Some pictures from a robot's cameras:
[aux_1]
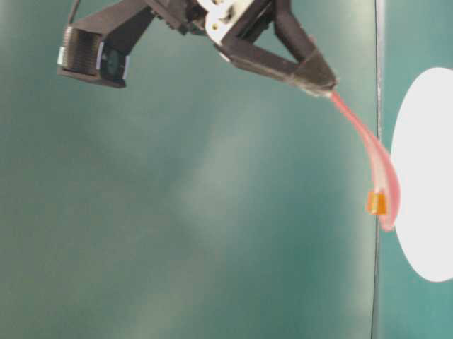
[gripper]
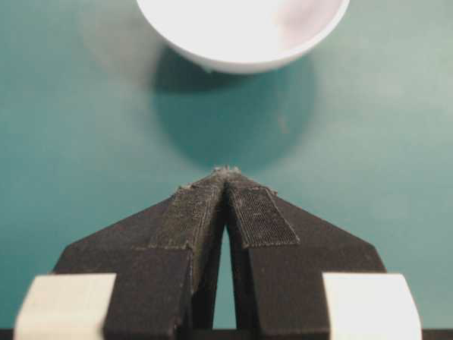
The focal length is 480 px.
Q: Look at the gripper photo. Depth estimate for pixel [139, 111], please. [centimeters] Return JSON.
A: {"result_cm": 28.9}
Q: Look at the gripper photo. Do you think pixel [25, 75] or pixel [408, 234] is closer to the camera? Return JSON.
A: {"result": "pixel [408, 234]"}
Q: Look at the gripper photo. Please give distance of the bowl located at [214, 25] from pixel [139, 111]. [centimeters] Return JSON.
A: {"result_cm": 7.7}
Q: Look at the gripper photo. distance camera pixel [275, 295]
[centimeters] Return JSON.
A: {"result_cm": 7.2}
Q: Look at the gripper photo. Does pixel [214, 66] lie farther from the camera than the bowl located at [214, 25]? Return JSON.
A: {"result": false}
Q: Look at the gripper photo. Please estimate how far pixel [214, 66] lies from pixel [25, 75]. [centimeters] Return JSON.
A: {"result_cm": 13.2}
